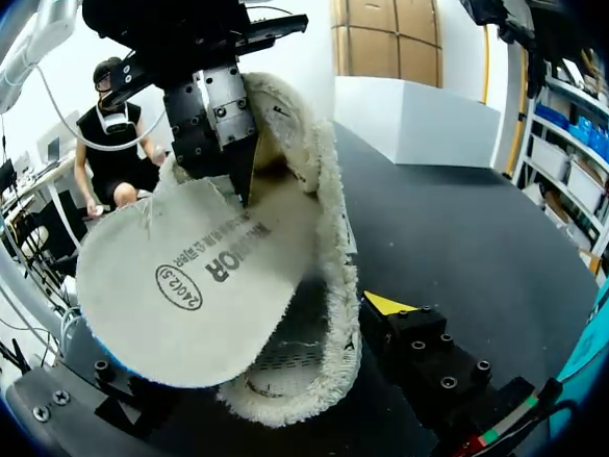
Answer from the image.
Seen from the camera, the spot at <258, 137> lies at a depth of 5in.
Between the spot at <349, 301> and the spot at <397, 98>, the nearer to the camera turns out to be the spot at <349, 301>.
The segment joining the spot at <258, 137> and the spot at <293, 316> has a length of 4in.
